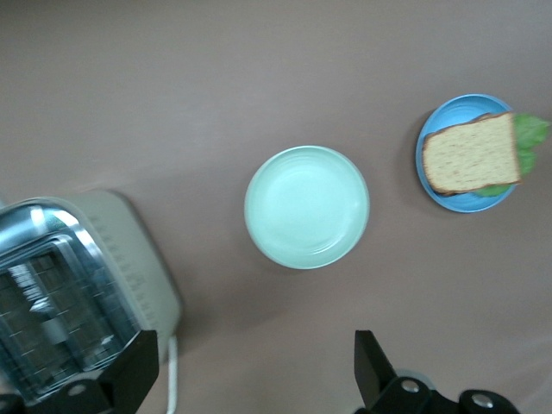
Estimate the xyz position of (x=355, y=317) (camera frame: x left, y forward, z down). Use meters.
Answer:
(-0.138, 0.597, 0.192)

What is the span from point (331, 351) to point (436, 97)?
1.582 feet

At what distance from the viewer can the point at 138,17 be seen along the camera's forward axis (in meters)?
0.49

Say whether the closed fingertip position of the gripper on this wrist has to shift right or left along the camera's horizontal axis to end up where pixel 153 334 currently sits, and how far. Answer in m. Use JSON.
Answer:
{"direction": "left", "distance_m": 0.045}

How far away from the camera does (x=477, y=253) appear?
2.012 ft

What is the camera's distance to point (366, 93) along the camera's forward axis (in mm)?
553

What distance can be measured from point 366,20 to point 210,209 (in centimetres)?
39.8

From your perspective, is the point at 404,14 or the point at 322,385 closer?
the point at 404,14

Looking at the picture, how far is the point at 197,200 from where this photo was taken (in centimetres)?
53.7

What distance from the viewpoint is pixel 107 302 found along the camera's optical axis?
358 mm

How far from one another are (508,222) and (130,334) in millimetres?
650

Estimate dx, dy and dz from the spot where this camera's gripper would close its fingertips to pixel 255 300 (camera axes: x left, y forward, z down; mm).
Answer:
(29, 405, 91)

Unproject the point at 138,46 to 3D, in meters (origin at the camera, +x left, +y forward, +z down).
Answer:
(0.211, 0.499, -0.248)

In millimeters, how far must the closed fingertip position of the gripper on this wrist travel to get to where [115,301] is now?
259

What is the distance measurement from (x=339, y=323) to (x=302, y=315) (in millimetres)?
70

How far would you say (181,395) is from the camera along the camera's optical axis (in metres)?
0.57

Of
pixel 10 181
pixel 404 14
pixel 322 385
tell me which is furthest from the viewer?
pixel 322 385

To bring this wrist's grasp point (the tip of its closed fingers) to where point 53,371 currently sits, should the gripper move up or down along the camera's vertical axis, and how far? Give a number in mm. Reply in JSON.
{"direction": "down", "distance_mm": 109}

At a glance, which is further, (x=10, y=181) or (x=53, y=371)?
(x=10, y=181)

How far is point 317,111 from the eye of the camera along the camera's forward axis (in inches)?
21.49

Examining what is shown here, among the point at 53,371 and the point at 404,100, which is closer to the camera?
the point at 53,371

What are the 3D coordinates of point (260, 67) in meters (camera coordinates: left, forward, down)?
(0.029, 0.525, -0.225)

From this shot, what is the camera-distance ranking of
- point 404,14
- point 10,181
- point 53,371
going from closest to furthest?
1. point 53,371
2. point 10,181
3. point 404,14

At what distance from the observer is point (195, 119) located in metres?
0.52

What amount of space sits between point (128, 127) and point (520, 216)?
0.70 metres

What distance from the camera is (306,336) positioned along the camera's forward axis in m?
0.59

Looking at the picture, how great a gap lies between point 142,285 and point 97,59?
0.34 meters
